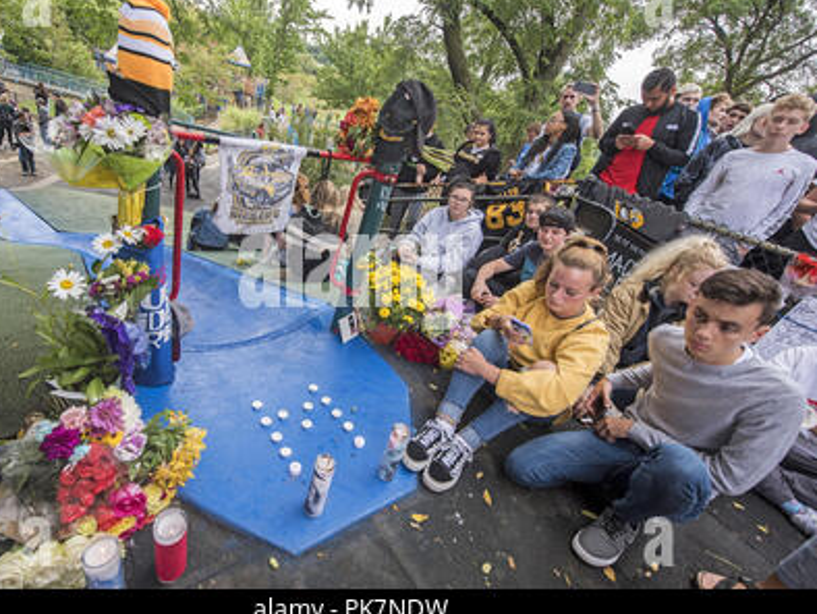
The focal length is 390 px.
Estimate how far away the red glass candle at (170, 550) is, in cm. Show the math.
Opposite edges: (169, 507), (169, 583)
True size ≈ 29.8 cm
Size in the image = 583 - 507 = 76 px
Depth = focal length · true size / size in the image = 390 · 29.8 / 76 = 152.9 cm
